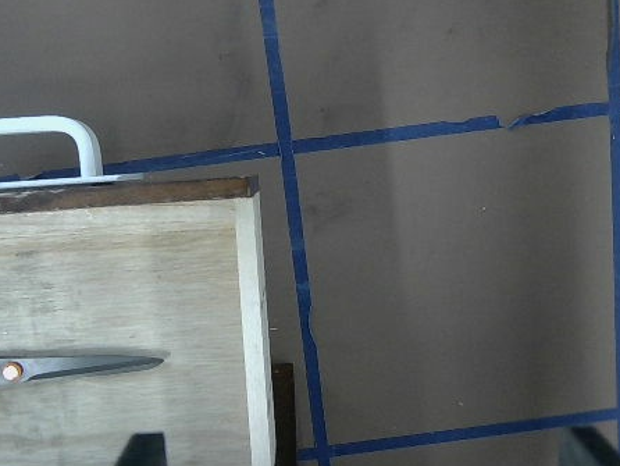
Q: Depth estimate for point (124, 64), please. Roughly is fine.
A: Around 440 mm.
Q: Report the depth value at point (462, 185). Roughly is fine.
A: 467 mm from the camera.
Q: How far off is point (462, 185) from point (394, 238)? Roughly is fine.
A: Around 63 mm.
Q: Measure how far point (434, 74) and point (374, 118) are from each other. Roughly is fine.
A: My estimate is 52 mm.
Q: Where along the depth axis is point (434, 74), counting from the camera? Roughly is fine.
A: The camera is 448 mm from point (434, 74).
